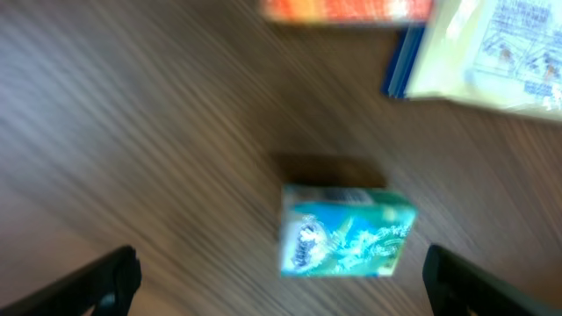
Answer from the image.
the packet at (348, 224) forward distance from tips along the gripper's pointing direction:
5 cm
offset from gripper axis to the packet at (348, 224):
4 cm to the right, 3 cm down
